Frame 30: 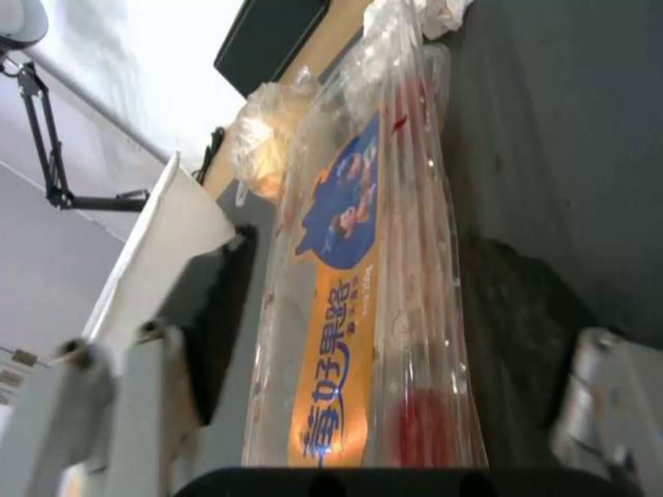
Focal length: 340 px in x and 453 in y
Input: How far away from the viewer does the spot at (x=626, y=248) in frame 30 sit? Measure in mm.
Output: 100 millimetres
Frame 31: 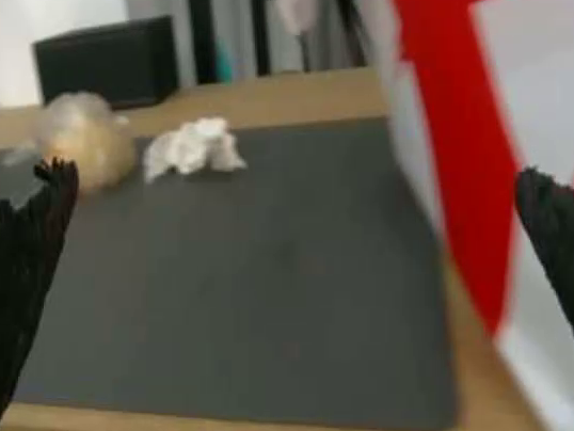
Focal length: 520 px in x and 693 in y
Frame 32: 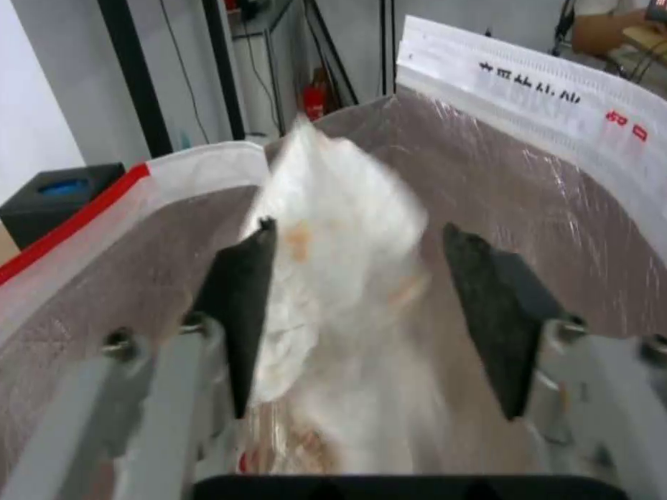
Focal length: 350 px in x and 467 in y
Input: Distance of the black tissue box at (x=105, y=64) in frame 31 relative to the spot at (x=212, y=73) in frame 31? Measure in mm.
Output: 274 millimetres
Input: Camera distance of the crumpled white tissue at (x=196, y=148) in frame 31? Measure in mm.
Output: 497 millimetres
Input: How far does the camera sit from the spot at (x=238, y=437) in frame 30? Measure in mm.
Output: 211 millimetres
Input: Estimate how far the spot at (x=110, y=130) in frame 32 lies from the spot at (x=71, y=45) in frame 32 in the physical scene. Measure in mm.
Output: 150 millimetres
